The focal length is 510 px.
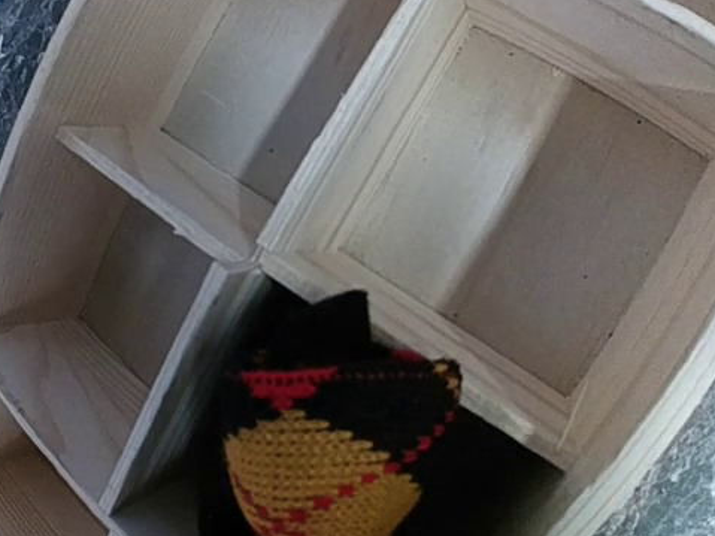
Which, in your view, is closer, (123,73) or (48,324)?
(123,73)

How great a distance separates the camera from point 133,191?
0.114 metres

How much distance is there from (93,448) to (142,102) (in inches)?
4.08

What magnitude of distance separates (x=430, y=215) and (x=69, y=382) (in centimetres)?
11.9

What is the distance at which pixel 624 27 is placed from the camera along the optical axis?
0.257 feet

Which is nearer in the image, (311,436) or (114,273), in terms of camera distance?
(311,436)

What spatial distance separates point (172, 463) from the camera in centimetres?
11.8

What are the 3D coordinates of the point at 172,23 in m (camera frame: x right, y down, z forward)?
(-0.054, -0.072, 0.133)

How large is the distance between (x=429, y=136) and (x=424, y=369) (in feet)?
0.240

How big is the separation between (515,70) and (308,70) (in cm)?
5.8

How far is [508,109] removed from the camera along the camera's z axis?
0.123m

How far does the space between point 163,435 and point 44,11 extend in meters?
0.199

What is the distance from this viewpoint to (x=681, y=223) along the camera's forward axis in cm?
10.7

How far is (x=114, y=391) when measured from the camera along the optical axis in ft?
0.497

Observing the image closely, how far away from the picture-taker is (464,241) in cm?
12.7

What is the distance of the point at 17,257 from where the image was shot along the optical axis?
13.0 centimetres

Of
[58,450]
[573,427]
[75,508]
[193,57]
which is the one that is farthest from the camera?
[75,508]

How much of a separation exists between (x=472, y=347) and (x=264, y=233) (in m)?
0.056

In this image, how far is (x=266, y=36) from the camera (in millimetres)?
143

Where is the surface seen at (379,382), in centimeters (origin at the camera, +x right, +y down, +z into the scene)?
(0.3, 1.7, 7.3)

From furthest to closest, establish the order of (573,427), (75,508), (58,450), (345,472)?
(75,508) > (58,450) > (573,427) > (345,472)

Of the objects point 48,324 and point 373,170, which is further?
point 48,324

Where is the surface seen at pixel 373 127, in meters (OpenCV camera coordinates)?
(0.004, -0.030, 0.108)
